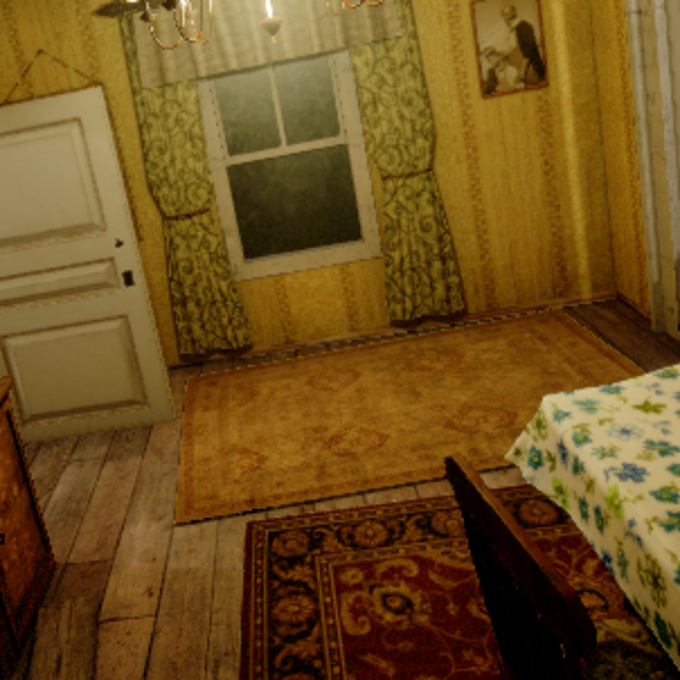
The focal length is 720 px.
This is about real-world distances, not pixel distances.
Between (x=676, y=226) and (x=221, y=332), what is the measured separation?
287 centimetres

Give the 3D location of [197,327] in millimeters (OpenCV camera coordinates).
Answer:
(-1030, -101, 5087)

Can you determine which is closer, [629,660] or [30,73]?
[629,660]

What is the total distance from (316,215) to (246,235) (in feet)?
1.70

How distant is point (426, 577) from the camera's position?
317 centimetres

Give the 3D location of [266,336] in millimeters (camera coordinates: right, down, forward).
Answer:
(-555, -47, 5301)

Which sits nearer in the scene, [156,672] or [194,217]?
[156,672]

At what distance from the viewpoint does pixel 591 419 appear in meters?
2.42

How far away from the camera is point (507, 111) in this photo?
4.86 m

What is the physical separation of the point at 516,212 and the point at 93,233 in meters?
2.86

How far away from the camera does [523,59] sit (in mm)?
4734

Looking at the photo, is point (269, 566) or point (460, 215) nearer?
point (269, 566)

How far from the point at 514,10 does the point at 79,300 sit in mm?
3309

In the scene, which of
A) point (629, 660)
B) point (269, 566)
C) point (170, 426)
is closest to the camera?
point (629, 660)

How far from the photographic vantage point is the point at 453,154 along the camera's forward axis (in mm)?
4934

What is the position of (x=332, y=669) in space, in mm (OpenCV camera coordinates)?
(-62, 1120, 2801)

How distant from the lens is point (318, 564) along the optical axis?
3291mm

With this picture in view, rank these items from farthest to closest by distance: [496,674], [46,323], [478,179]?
[478,179]
[46,323]
[496,674]

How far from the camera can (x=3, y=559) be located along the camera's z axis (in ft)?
9.55

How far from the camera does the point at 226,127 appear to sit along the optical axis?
4.78 meters

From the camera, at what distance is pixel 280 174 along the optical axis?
16.2 ft

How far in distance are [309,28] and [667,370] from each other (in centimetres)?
293

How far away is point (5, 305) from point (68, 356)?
1.64 ft
